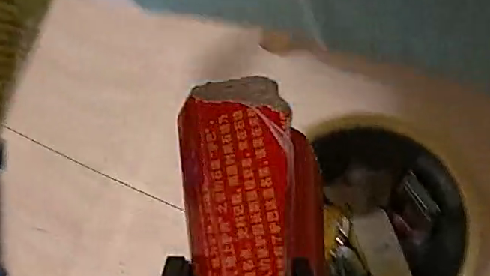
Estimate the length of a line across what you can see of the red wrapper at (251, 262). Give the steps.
Physical size ≈ 2.3 cm
Opposite edges: (194, 267), (288, 260)
Size in the image = sqrt((288 - 194)^2 + (267 - 260)^2) = 94 px
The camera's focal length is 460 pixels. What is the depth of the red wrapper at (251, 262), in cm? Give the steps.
Depth = focal length * physical size / size in the image = 460 * 2.3 / 94 = 11.3 cm
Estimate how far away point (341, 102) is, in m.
0.704
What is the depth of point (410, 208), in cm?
54.5
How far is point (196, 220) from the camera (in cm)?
10.9
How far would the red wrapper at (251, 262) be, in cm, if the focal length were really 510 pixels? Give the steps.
Depth = focal length * physical size / size in the image = 510 * 2.3 / 94 = 12.5 cm
